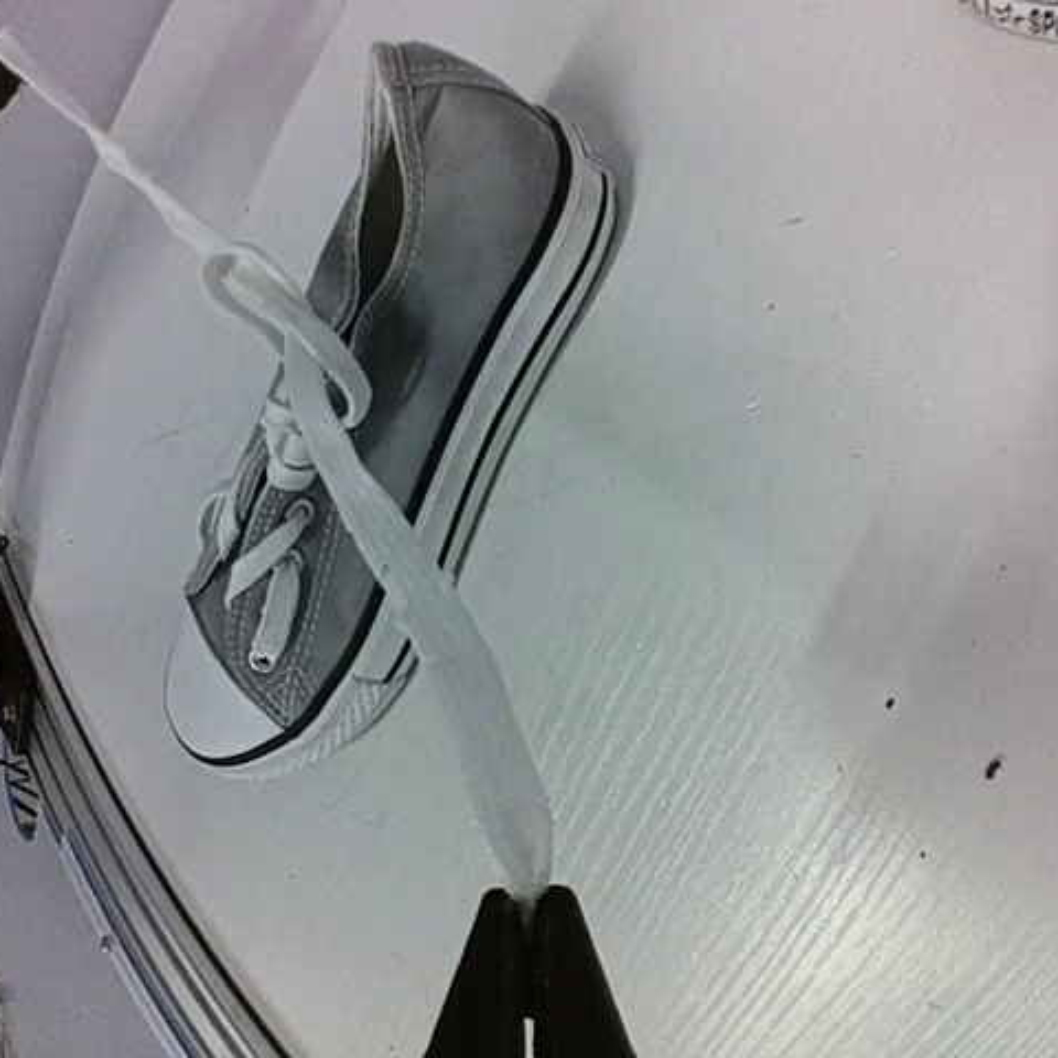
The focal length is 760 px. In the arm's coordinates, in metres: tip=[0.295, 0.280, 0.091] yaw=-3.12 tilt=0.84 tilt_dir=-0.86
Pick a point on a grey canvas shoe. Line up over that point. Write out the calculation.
Grey canvas shoe: at (463, 258)
Spot straight below the gripper: (770, 789)
Error right in the picture ≈ -0.064 m
Error up in the picture ≈ 0.138 m
Picture right, in the arm's axes = (cos(yaw), sin(yaw)) = (cos(-3.12), sin(-3.12)) = (-1.000, -0.022)
Picture up, in the arm's axes = (-sin(yaw), cos(yaw)) = (0.022, -1.000)
Move = error right × picture right + error up × picture up = -0.064 × (-1.000, -0.022) + 0.138 × (0.022, -1.000) = (0.067, -0.137) m
Target = tip + move = (0.295, 0.280) + (0.067, -0.137) = (0.362, 0.143) m
Length of the move = √(0.067² + (-0.137)²) = 0.153 m
Lined up to begin with (within 0.02 m)? 0.153 ≥ 0.02, so no
